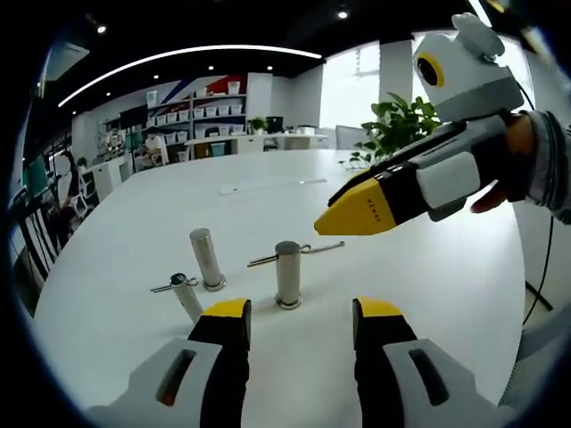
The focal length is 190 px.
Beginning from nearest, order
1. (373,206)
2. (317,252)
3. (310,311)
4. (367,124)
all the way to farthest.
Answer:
(373,206) < (310,311) < (317,252) < (367,124)

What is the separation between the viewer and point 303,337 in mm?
135

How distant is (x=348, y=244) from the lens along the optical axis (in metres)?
0.26

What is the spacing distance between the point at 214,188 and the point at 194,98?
500.6 centimetres

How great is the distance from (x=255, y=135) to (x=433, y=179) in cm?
298.2

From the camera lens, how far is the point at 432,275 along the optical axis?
0.19 metres

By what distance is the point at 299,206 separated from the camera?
1.203ft

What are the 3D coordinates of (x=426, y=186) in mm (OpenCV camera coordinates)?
(64, -16, 77)

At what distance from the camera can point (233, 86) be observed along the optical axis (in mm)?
3949

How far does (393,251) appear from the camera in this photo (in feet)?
0.80

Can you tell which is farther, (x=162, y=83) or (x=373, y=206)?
(x=162, y=83)

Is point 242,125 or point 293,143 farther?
point 242,125

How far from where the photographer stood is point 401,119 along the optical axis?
0.60m

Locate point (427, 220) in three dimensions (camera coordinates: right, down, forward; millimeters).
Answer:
(277, 4, 336)

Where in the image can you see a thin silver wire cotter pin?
(319, 249)

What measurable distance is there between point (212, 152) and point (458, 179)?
4.81 metres

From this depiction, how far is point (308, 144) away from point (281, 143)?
3.665 feet

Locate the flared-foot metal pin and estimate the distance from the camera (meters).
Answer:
(288, 273), 0.142 meters

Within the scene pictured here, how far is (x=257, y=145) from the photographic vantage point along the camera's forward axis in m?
2.69
